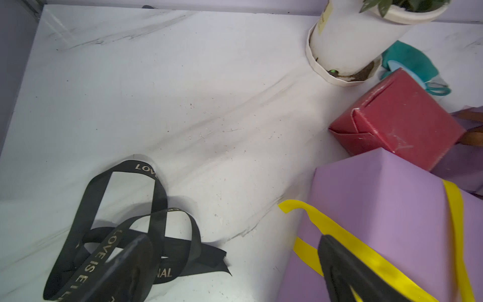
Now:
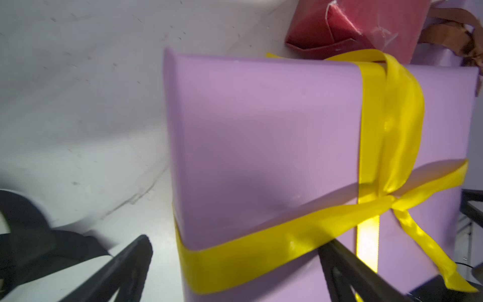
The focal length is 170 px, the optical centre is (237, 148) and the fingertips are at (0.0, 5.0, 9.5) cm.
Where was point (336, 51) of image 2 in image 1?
[360, 140]
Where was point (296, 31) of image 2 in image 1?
[333, 122]
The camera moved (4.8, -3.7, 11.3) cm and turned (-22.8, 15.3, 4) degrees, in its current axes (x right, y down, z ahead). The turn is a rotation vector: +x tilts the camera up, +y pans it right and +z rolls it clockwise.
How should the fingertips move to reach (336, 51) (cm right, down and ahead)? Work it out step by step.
In image 1: (360, 140)
Lens distortion: small, but non-square pixels can throw off triangulation
Depth by eye ≈ 19.4 cm
Right of the camera ≈ 11.4 cm
Down from the camera ≈ -10.4 cm
From the fingertips = (right, down, depth) - fingertips = (11.4, -10.4, 19.4) - (0.0, 5.0, 9.5) = (11.4, -15.4, 9.9) cm
Is that point where the fingertips would close? no
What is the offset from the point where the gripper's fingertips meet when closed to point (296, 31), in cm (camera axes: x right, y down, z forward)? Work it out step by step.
In image 1: (333, 122)
Lens distortion: small, but non-square pixels can throw off triangulation
Depth by eye ≈ 20.5 cm
Right of the camera ≈ 7.1 cm
Down from the camera ≈ -13.3 cm
From the fingertips = (right, down, depth) - fingertips = (7.1, -13.3, 20.5) - (0.0, 5.0, 9.5) = (7.1, -18.3, 11.0) cm
Is that point where the fingertips would close? no
